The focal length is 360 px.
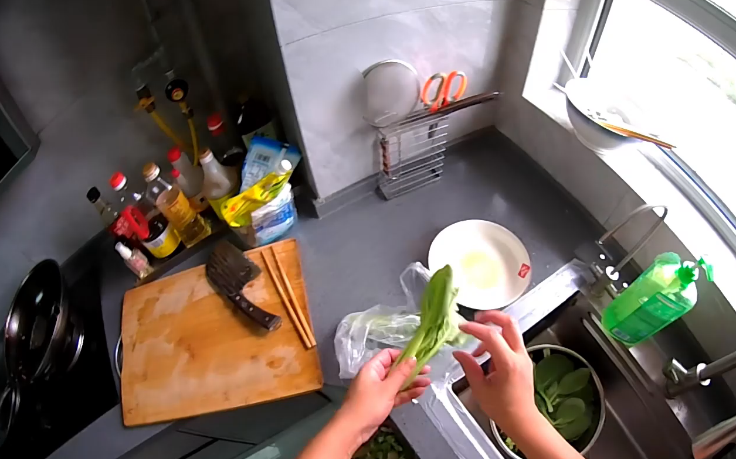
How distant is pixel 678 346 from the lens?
1.715ft

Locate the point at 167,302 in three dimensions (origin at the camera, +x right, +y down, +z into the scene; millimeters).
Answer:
(-457, 145, 716)

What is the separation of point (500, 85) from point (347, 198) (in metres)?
0.461

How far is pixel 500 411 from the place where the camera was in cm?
34.8

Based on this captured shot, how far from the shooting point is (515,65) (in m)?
0.726

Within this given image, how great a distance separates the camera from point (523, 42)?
2.190 feet

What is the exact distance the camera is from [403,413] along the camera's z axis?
1.850 ft

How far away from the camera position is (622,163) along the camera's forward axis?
616mm

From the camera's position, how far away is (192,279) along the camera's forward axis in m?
0.746

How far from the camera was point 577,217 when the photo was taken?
30.29 inches

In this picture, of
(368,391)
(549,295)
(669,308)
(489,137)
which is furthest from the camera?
(489,137)

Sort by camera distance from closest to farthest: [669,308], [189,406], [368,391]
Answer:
[368,391]
[669,308]
[189,406]

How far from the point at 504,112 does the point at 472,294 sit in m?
0.466

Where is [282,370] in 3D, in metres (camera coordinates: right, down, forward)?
(-0.161, 0.249, 0.606)

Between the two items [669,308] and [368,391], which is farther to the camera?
[669,308]

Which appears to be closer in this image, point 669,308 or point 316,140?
point 669,308

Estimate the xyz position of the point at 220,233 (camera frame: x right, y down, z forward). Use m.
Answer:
(-0.351, 0.000, 0.813)

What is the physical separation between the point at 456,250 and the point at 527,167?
347 millimetres

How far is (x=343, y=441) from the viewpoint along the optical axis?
1.151ft

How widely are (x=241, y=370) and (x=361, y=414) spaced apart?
34.7cm

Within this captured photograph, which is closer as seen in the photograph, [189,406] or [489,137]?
[189,406]

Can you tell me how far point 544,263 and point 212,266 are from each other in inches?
28.79

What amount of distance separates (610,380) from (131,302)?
3.805 feet
